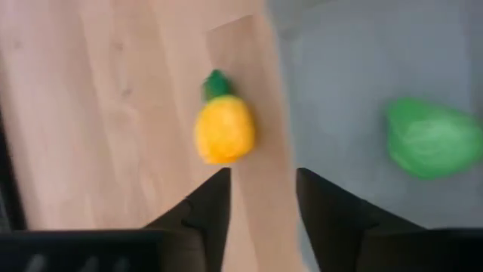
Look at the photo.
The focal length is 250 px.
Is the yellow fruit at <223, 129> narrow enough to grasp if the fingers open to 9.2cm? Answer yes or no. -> Yes
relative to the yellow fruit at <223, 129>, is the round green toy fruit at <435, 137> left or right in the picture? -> Right
